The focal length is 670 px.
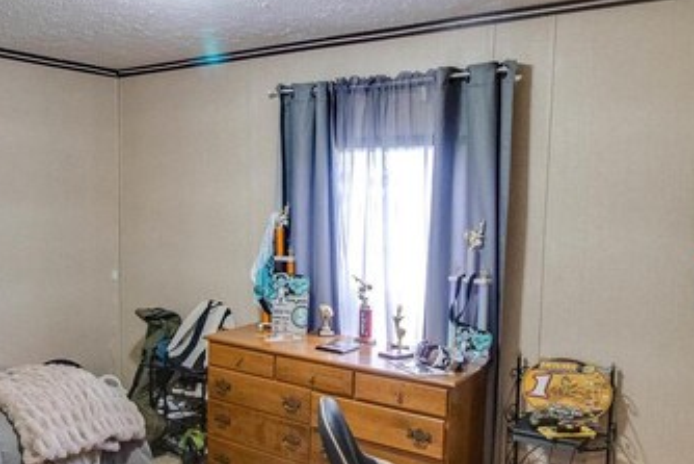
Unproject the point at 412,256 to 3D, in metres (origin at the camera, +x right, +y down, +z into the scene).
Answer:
(0.30, 0.13, 3.26)

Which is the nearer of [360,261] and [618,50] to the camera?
[618,50]

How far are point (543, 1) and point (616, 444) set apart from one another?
1803 mm

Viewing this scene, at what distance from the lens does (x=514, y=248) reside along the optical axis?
305 cm

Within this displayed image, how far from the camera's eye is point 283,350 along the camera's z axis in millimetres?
3007

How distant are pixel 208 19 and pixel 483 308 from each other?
69.3 inches

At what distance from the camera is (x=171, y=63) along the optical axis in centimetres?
399

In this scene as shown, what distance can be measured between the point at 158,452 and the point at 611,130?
2901mm

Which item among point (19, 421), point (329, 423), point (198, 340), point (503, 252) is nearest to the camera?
point (329, 423)

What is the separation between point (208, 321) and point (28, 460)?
4.94ft

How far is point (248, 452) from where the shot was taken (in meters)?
3.10

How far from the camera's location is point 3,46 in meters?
3.48

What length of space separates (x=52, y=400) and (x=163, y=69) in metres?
2.24

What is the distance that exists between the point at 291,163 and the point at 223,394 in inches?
48.3

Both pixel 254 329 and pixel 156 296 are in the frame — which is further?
pixel 156 296

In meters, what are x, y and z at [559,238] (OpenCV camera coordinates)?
(0.87, 0.04, 2.96)

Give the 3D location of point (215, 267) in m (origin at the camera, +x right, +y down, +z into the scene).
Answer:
(-0.80, 0.21, 3.91)

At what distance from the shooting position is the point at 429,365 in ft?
9.33

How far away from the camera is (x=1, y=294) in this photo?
358 cm

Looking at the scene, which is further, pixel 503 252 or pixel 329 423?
pixel 503 252

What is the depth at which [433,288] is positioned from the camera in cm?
311

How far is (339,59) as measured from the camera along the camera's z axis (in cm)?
342

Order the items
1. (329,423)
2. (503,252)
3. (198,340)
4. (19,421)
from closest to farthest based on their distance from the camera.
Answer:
(329,423) → (19,421) → (503,252) → (198,340)
